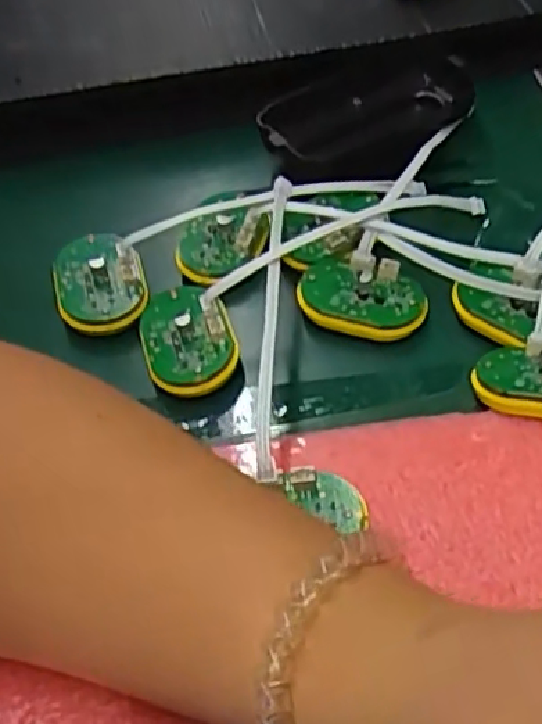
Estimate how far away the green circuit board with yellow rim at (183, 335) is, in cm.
31.4
